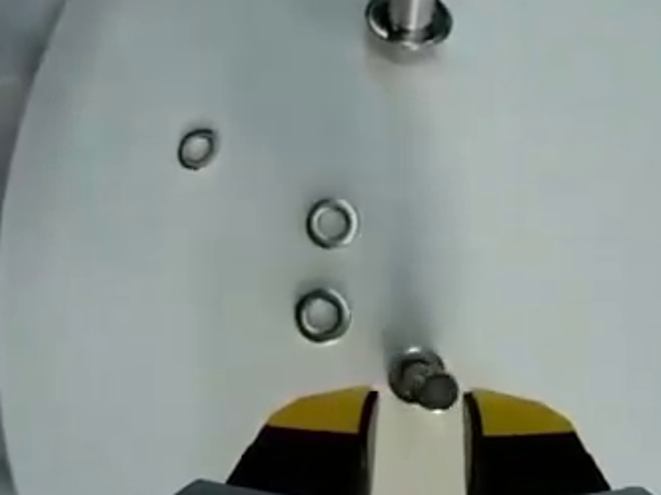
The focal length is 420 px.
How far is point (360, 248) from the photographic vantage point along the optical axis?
0.151 m

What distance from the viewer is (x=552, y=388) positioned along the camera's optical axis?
132mm

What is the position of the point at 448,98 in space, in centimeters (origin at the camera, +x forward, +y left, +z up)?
(16.2, -4.8, 6.1)

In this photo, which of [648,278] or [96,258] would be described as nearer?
[648,278]

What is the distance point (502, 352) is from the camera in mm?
137

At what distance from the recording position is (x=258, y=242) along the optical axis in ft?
0.512

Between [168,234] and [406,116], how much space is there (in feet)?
0.349

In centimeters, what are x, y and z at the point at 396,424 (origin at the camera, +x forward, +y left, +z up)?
(13.6, -2.1, -6.1)

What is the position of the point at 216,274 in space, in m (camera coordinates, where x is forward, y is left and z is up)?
(0.155, 0.043, -0.010)

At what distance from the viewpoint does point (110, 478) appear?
0.460ft

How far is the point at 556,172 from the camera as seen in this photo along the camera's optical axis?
0.150 m

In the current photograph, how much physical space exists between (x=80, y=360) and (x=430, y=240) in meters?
0.152

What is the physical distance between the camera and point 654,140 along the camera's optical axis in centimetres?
14.8

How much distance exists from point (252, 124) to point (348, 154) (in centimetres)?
4.3

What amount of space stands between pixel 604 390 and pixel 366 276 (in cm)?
10.0

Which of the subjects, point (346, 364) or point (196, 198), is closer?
point (346, 364)

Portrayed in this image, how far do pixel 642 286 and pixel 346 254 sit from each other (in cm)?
11.8

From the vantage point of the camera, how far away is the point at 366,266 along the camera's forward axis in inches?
5.89

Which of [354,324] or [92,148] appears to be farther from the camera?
[92,148]

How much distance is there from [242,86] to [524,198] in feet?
0.417

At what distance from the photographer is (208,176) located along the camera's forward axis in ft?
0.540
